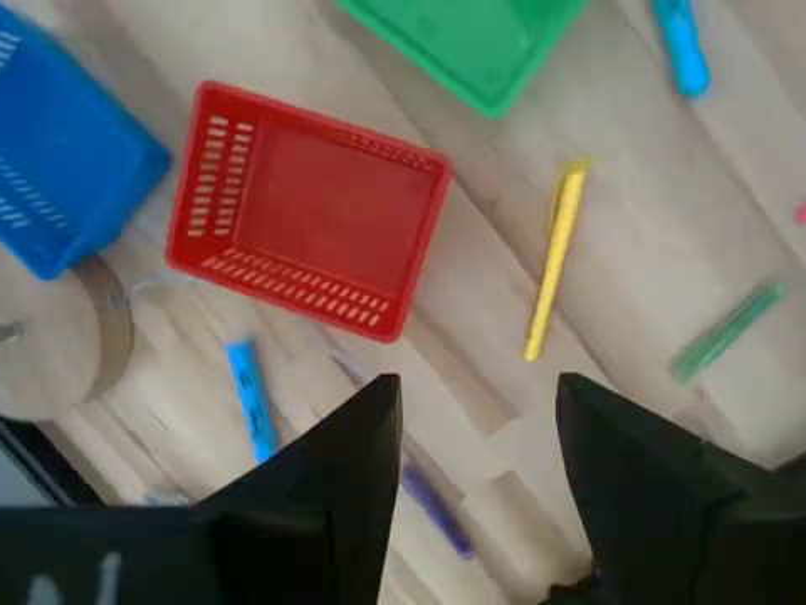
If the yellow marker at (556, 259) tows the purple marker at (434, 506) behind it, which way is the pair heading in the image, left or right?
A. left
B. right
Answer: B. right
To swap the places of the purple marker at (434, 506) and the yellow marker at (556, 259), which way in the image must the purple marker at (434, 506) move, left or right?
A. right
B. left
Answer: A. right
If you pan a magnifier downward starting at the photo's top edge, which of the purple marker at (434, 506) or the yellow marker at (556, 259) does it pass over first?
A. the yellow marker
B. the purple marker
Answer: A. the yellow marker
